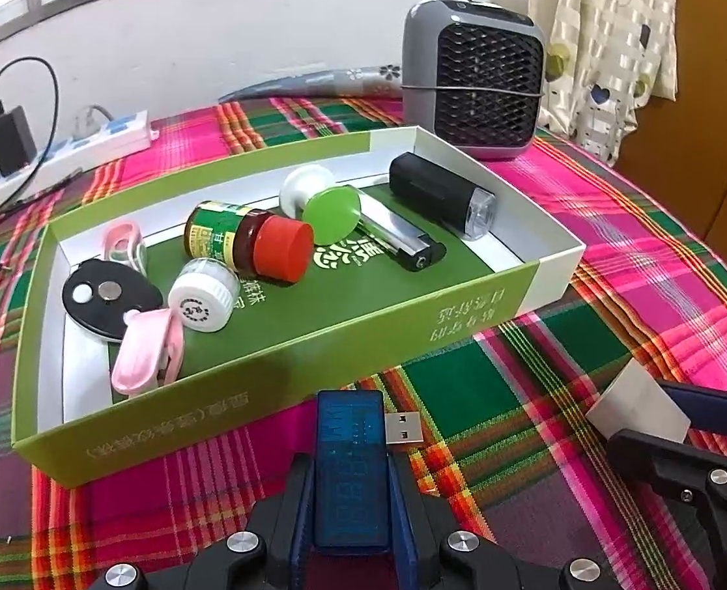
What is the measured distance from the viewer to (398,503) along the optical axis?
8.6 cm

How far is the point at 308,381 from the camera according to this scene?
13.2cm

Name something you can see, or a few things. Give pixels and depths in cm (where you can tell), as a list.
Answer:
- green-lidded jar [328,214]: 19.4 cm
- blue USB tester [354,469]: 10.7 cm
- white cap [202,301]: 14.7 cm
- lighter [399,237]: 19.9 cm
- black flashlight [441,195]: 21.4 cm
- black adapter [10,141]

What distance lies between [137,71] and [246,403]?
1.836ft

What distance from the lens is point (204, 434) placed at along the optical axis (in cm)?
12.2

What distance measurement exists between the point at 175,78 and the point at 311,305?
0.512 metres

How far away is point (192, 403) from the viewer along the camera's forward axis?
11.0 cm

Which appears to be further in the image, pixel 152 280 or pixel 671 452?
pixel 152 280

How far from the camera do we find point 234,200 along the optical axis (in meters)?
0.228

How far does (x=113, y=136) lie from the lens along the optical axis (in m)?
0.310

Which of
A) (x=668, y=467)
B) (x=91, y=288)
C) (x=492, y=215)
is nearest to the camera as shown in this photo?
(x=668, y=467)

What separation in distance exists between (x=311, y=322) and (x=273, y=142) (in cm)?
22.3

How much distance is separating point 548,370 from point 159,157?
343 millimetres

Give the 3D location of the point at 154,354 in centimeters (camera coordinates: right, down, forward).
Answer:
(-7.1, 1.8, 12.2)

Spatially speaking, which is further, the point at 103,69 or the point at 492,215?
the point at 103,69

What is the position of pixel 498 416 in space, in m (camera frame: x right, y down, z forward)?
(0.051, 0.044, 0.139)

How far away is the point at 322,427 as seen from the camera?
11.7 centimetres

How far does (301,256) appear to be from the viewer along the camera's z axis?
17.8cm
